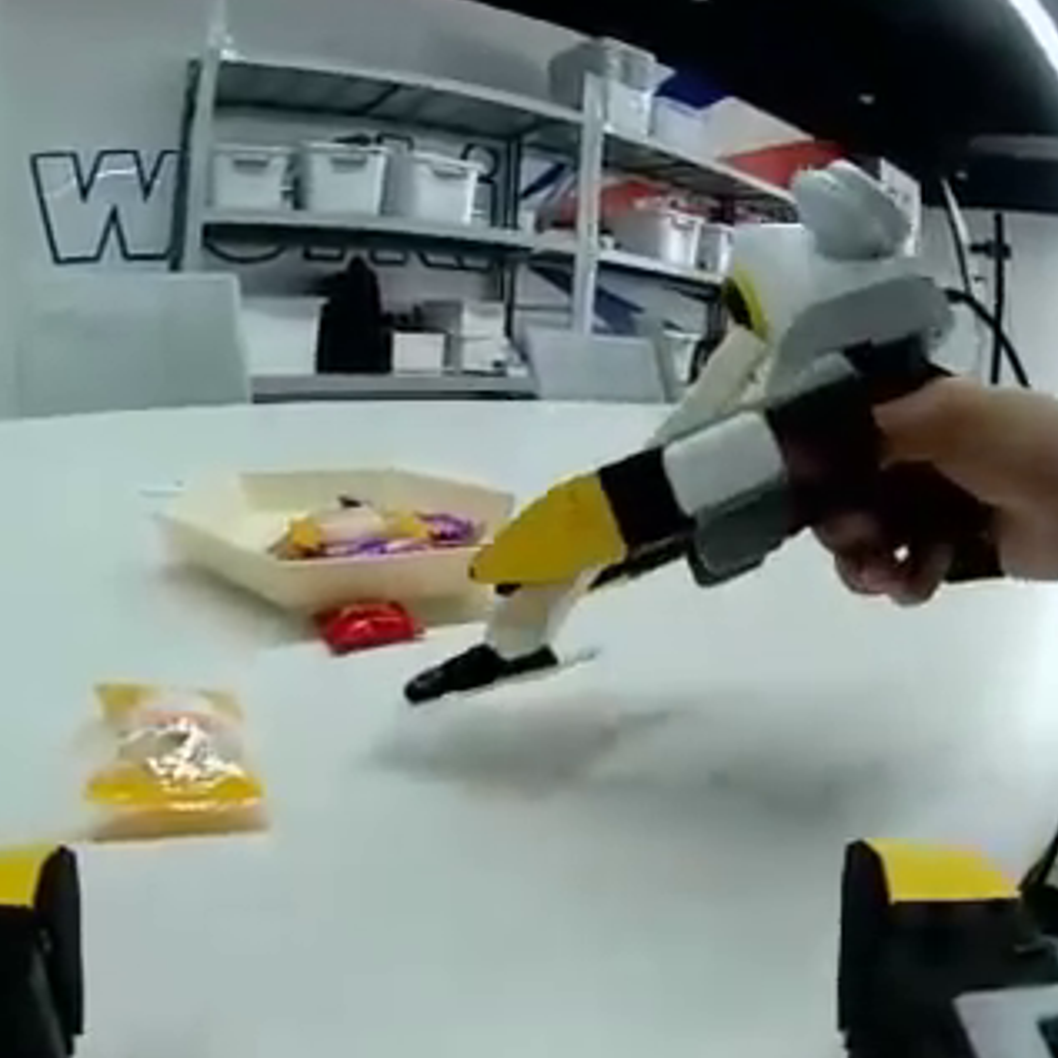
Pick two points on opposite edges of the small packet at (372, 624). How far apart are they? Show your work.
Actual span ≈ 4.2 cm
Endpoints: (322, 635), (411, 617)
Span in the image = √((411 - 322)² + (635 - 617)²) = 91 px
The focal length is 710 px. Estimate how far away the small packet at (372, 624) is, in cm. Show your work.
Depth = focal length × actual span / span in the image = 710 × 4.2 / 91 = 32.8 cm
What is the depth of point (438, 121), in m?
2.609
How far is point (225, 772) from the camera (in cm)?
20.0
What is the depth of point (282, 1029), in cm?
12.5
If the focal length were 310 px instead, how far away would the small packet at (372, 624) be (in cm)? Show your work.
Depth = focal length × actual span / span in the image = 310 × 4.2 / 91 = 14.3 cm
